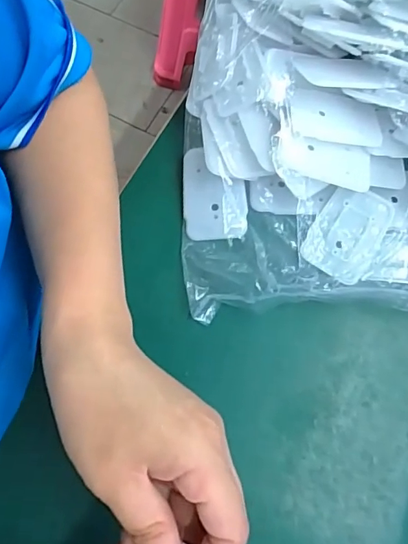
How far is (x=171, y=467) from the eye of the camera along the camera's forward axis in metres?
0.205

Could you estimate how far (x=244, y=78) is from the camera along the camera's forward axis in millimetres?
321

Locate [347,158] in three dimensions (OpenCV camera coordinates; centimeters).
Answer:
(10.2, -8.4, 32.6)

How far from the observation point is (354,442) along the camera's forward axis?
30.5 centimetres

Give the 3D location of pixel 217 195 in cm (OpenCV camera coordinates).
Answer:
(0.9, -5.9, 33.3)

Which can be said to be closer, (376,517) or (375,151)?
(376,517)

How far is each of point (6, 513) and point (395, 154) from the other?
0.333 metres

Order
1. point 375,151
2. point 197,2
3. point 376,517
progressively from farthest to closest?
point 197,2 → point 375,151 → point 376,517

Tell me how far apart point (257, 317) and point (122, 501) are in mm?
143

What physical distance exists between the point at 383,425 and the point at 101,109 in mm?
264

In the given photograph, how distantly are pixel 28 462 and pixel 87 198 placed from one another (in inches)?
6.33

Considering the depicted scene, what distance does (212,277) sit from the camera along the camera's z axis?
1.027 feet

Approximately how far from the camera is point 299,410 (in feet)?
1.017

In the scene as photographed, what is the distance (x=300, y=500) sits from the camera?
29.6 centimetres

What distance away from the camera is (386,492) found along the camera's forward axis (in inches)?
11.72

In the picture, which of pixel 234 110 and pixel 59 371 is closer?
pixel 59 371

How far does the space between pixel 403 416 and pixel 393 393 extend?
14 mm

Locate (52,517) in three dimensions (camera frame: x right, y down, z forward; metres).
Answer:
(-0.086, 0.134, 0.286)

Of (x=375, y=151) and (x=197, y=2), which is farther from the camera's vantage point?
(x=197, y=2)

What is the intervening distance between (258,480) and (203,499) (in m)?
0.100

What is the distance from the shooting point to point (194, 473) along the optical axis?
0.674 feet

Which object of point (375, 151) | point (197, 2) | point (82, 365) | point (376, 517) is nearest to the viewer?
point (82, 365)

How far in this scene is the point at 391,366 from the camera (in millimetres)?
318
